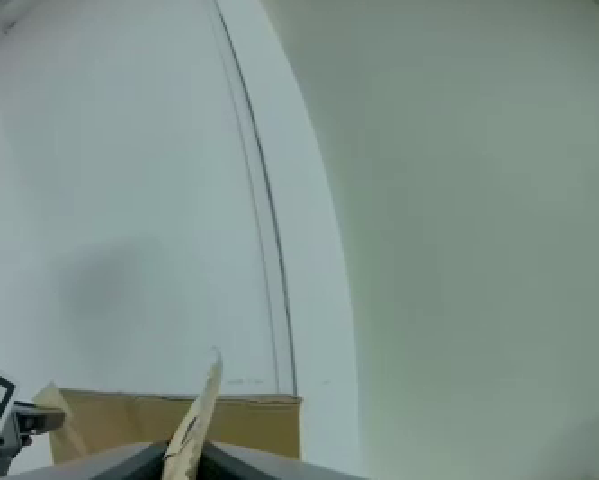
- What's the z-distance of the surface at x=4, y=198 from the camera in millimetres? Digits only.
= 531
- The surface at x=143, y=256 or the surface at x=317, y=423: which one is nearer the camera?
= surface at x=317, y=423
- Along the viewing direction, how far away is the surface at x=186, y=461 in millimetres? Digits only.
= 68
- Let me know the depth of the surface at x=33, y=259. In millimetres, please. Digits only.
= 482
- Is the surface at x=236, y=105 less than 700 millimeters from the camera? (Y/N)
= Y
